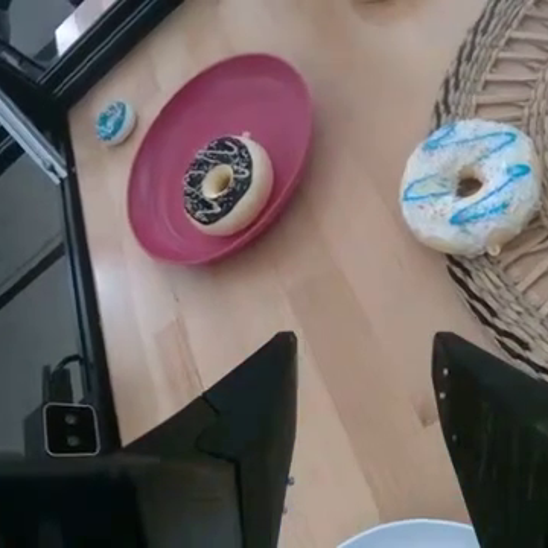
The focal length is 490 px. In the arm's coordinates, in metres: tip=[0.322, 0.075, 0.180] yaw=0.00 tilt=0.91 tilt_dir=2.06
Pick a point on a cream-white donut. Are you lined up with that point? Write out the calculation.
Cream-white donut: at (471, 183)
Going straight down, the gripper lands at: (532, 426)
Gap right in the image ≈ -0.009 m
Gap up in the image ≈ 0.139 m
Image right, in the arm's axes = (cos(yaw), sin(yaw)) = (cos(0.00), sin(0.00)) = (1.000, 0.000)
Image up, in the arm's axes = (-sin(yaw), cos(yaw)) = (0.000, 1.000)
Move = gap right × image right + gap up × image up = -0.009 × (1.000, 0.000) + 0.139 × (0.000, 1.000) = (-0.009, 0.139) m
Goal = tip + move = (0.322, 0.075) + (-0.009, 0.139) = (0.313, 0.214) m
Length of the move = √((-0.009)² + 0.139²) = 0.139 m
Lined up (within 0.02 m)? 0.139 ≥ 0.02, so no
